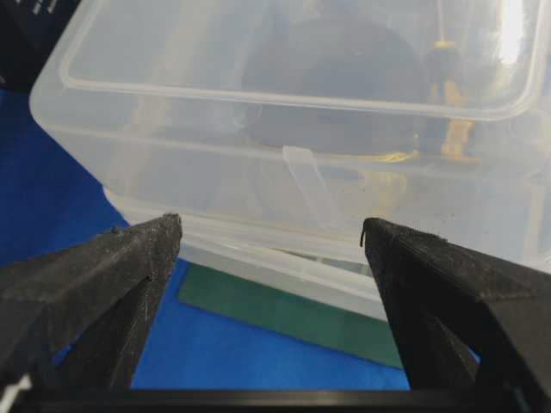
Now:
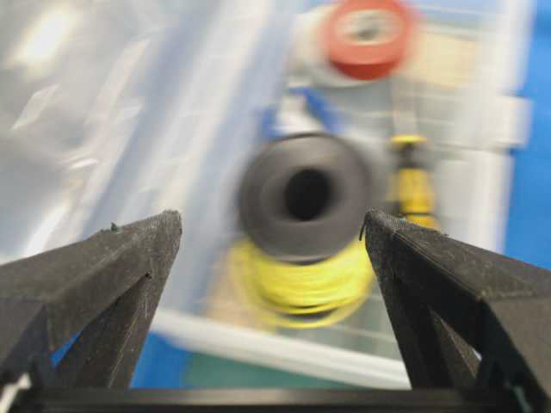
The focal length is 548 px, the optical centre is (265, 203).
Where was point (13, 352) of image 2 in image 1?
on the gripper
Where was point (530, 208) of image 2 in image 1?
out of view
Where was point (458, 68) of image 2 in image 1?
out of view
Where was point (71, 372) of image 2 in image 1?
on the gripper
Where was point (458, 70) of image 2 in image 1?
out of view
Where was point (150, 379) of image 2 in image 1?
hidden
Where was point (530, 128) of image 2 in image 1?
out of view
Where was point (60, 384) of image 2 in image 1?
on the gripper
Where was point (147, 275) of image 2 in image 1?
on the gripper
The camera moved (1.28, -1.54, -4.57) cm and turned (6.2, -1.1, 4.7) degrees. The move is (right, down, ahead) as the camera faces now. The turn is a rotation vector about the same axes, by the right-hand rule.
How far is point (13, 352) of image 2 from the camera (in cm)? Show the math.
In image 1: it moves with the camera, so can't triangulate
Depth by eye ~ 8.9 cm
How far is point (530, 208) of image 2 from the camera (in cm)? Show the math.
In image 1: out of view, so can't triangulate
Depth by eye ~ 37.3 cm
